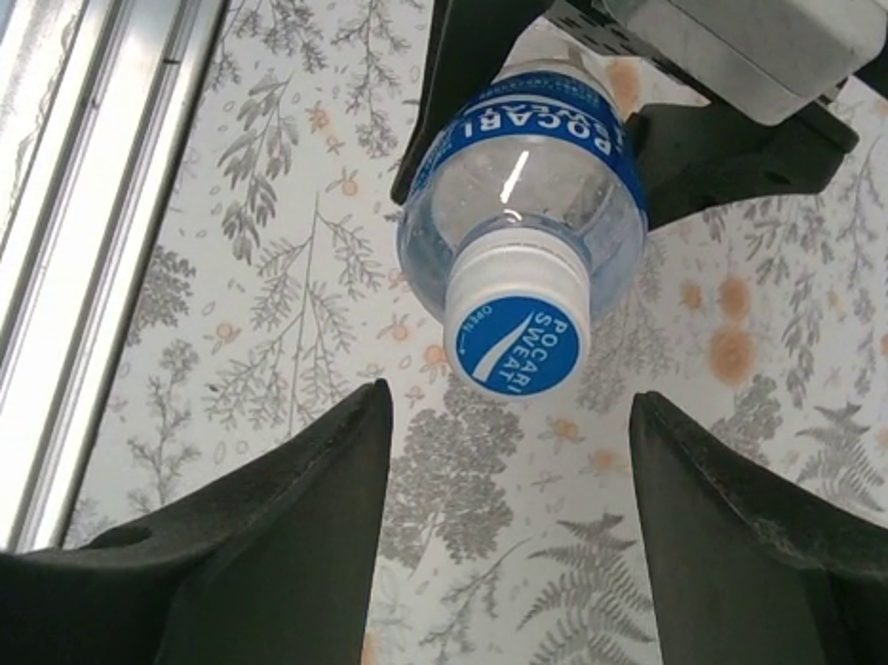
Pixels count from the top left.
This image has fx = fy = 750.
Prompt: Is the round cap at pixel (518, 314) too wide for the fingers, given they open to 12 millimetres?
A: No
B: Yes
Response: B

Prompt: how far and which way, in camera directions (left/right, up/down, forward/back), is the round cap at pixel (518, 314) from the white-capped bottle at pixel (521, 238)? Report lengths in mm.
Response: Left 1 millimetre, down 16 millimetres, back 11 millimetres.

